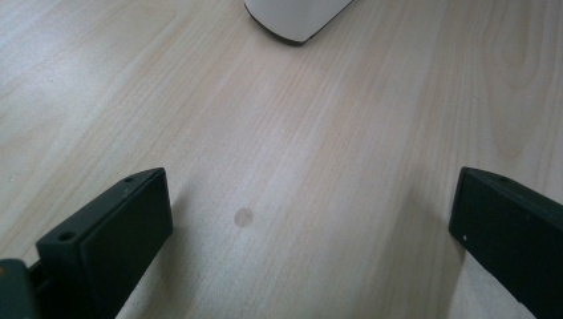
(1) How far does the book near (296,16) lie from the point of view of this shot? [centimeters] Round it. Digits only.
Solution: 13
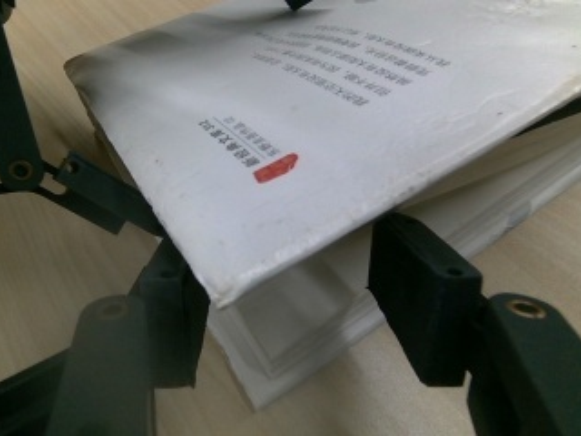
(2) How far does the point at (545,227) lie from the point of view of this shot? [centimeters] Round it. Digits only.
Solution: 16
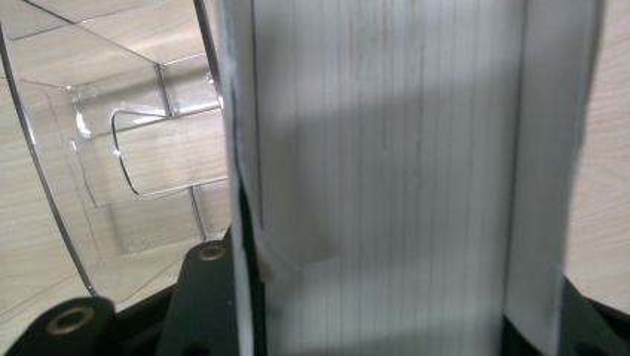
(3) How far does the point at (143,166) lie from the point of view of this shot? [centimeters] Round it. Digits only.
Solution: 26
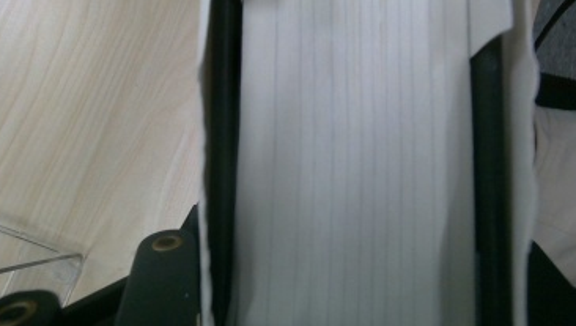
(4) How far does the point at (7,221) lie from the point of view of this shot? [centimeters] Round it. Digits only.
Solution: 25
